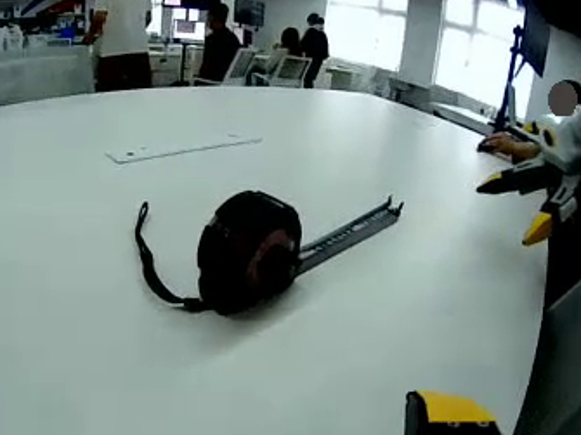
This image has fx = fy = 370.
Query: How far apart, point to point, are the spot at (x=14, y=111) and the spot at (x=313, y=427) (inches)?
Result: From the spot at (x=14, y=111) to the spot at (x=313, y=427) it is 38.5 in.
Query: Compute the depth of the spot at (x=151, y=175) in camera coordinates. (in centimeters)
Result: The spot at (x=151, y=175) appears at a camera distance of 48.5 cm.
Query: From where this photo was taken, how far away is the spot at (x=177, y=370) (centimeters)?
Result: Looking through the camera, the spot at (x=177, y=370) is about 22.1 cm away.
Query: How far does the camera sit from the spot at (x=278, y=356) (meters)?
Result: Relative to the camera, the spot at (x=278, y=356) sits at a depth of 0.255 m.
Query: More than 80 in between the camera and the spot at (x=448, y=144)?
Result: No
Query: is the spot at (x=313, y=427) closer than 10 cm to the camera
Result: No
